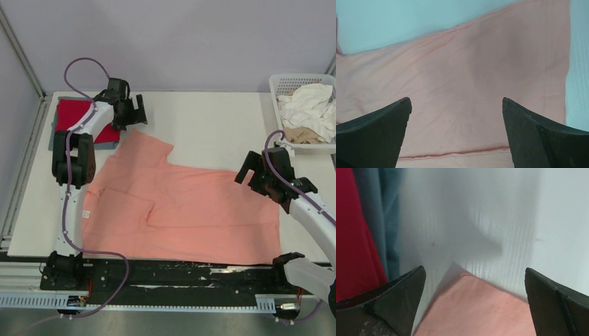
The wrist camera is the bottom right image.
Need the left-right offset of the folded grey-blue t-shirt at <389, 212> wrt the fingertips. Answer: Left by 6.2 centimetres.
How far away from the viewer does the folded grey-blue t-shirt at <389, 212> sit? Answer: Around 12.7 centimetres.
